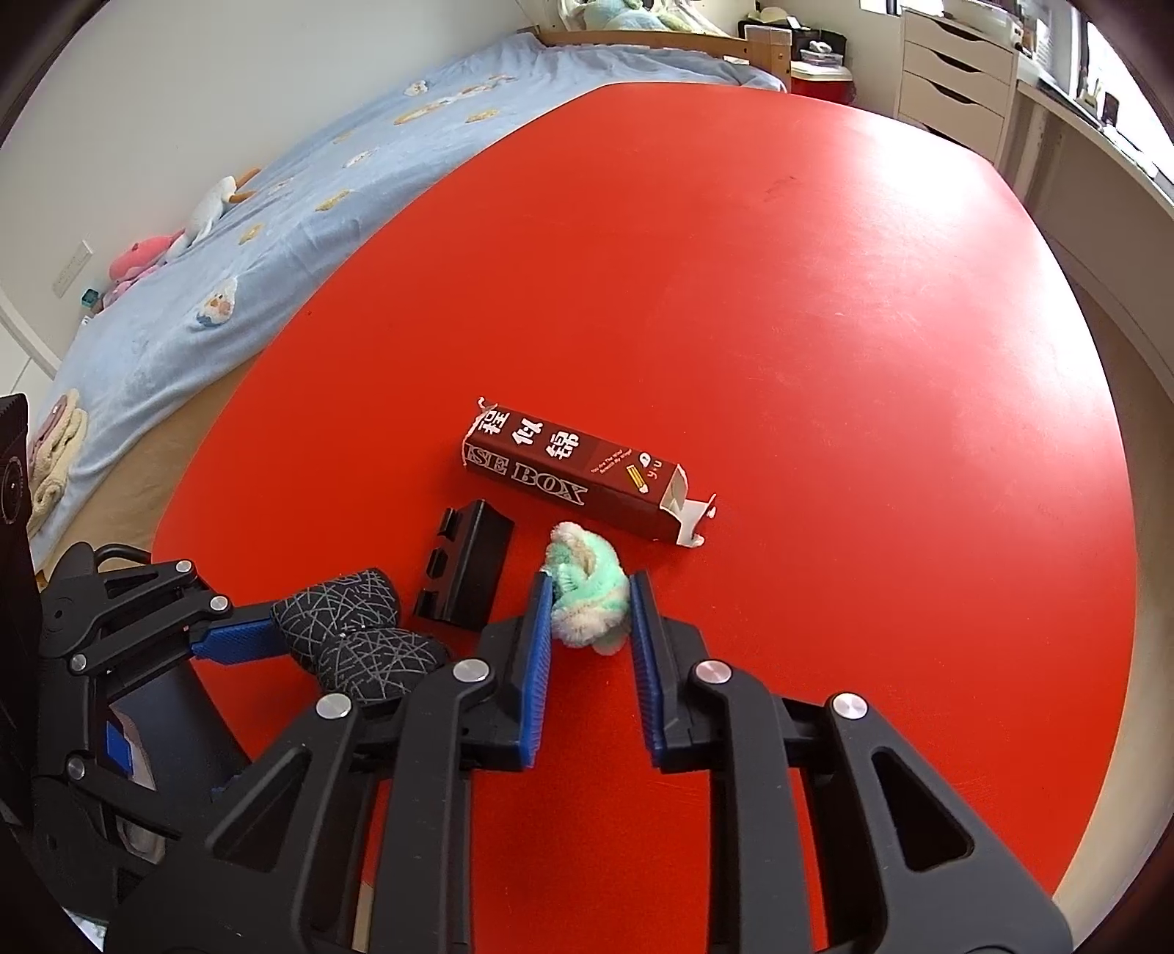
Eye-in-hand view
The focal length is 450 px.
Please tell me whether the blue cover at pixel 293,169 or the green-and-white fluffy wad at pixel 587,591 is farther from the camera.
the blue cover
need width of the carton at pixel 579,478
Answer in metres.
about 0.024 m
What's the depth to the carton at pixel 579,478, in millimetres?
about 142 mm
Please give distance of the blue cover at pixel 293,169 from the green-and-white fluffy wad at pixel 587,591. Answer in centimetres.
about 147.9 cm
